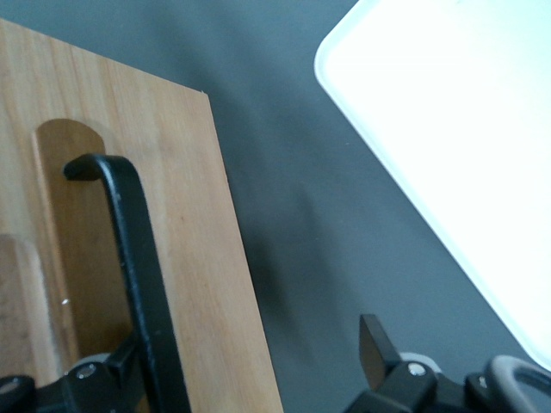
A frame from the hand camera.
The depth of the handle seen at (137, 249) is 119 millimetres.
Along the camera's viewing axis, the surface at (515, 66) is 276 millimetres out.
Of the surface at (297, 81) and the surface at (258, 347), the one farther from the camera is the surface at (297, 81).
The surface at (211, 247) is at a depth of 220 millimetres.
Of the surface at (254, 155) and the surface at (493, 163), the one farther from the camera is the surface at (254, 155).
From where the picture was taken, the surface at (239, 179) is about 431 millimetres away.
The handle seen at (137, 249) lies at a distance from the surface at (493, 163) of about 299 millimetres.
